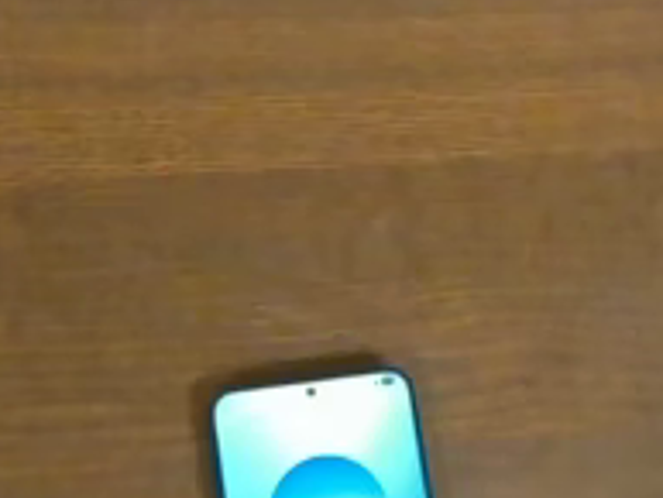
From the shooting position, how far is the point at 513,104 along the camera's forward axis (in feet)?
1.511

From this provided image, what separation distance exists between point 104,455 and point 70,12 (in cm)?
17.0

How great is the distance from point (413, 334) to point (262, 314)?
58 mm

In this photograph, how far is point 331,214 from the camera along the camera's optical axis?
435mm

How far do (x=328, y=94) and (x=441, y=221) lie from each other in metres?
0.067

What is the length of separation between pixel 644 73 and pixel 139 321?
0.233 m

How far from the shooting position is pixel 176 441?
406mm

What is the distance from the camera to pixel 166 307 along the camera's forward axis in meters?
0.414

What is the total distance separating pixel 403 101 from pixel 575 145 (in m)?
0.073

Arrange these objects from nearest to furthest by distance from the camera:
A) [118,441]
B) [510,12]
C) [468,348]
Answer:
[118,441], [468,348], [510,12]

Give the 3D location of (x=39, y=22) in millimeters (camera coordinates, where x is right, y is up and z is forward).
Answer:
(-114, 88, 421)

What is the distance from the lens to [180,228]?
42.0cm

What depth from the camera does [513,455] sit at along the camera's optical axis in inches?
17.12

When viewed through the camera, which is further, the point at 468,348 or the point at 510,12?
the point at 510,12

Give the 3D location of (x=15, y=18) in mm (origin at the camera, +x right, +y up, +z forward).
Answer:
(-123, 89, 419)

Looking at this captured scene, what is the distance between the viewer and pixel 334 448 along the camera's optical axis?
411mm

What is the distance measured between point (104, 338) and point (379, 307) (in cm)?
10.5

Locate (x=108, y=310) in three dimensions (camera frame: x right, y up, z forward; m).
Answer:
(-0.083, -0.023, 0.409)

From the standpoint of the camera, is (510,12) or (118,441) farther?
(510,12)

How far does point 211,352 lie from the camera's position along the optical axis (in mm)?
415

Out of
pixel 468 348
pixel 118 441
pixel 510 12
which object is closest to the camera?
pixel 118 441

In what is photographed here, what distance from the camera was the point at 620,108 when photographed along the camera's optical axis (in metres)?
0.471
